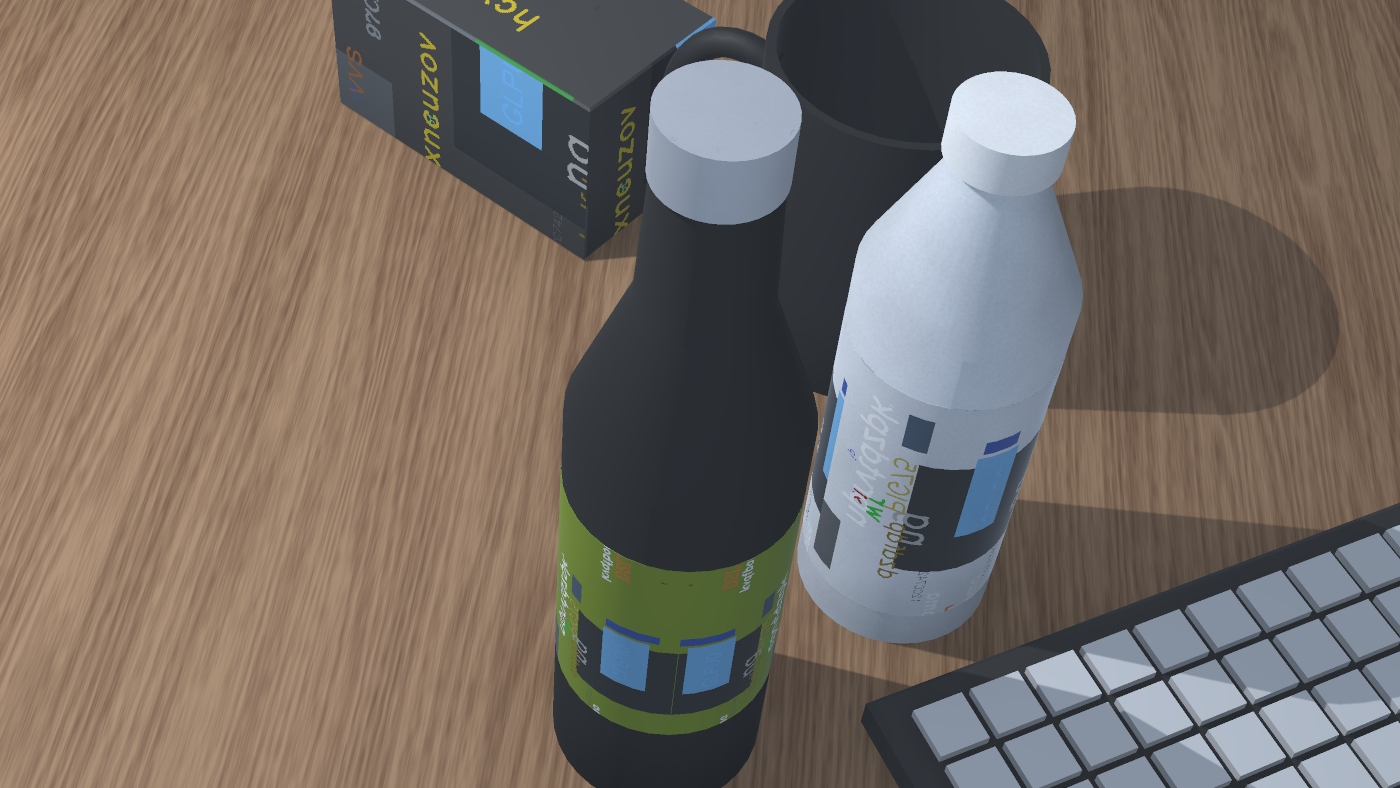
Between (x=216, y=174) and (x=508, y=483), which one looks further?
(x=216, y=174)

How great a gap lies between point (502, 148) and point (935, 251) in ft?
0.768

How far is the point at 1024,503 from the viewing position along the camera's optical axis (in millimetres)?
606

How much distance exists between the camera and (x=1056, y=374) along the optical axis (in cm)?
49.3

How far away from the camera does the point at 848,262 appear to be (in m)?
0.580

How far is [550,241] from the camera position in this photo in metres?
0.665

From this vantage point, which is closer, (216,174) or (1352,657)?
(1352,657)

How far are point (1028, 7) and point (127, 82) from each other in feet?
1.181

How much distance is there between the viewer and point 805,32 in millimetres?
600

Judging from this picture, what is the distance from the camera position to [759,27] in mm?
752

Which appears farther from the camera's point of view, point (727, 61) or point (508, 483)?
point (508, 483)

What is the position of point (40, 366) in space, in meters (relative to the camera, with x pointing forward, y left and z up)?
(0.611, 0.215, 0.009)

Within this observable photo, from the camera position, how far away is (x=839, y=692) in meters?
0.554

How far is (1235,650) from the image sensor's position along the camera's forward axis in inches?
21.97

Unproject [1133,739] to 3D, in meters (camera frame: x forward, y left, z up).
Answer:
(0.535, -0.124, -0.099)

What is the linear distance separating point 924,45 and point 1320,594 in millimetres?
215

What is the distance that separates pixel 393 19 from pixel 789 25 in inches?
5.83

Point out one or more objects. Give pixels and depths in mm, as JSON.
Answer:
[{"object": "bottle", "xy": [944, 370], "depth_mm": 473}]
